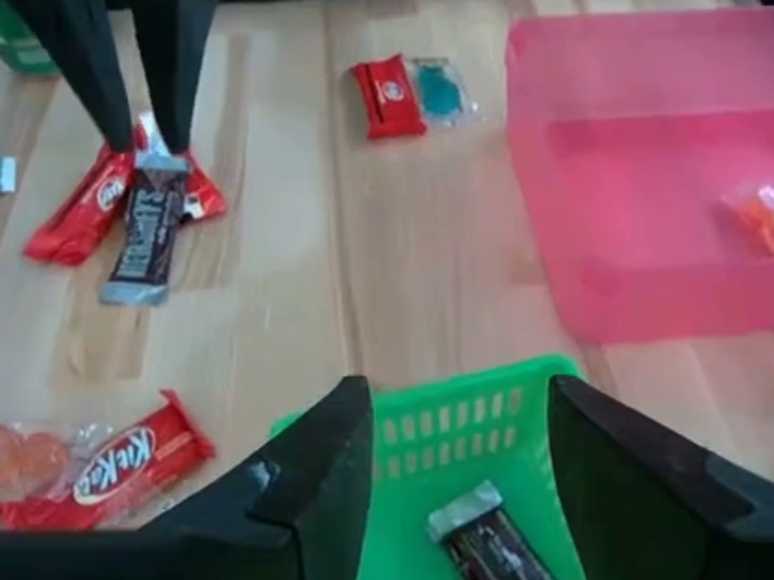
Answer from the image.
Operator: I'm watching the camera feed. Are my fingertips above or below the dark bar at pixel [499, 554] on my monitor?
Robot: above
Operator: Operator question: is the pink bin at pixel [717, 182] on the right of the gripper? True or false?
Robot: true
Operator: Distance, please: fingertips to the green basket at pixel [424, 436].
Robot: 12.4 centimeters
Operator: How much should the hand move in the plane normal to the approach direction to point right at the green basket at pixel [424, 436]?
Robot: left 0.8 centimeters; down 7.1 centimeters
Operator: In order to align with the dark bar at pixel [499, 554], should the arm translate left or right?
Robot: right
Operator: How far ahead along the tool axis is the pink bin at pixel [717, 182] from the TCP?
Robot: 26.8 centimeters
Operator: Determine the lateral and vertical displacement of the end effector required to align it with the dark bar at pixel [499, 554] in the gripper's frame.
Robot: right 2.0 centimeters; down 11.1 centimeters
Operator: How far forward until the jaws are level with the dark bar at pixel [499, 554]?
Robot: 8.3 centimeters
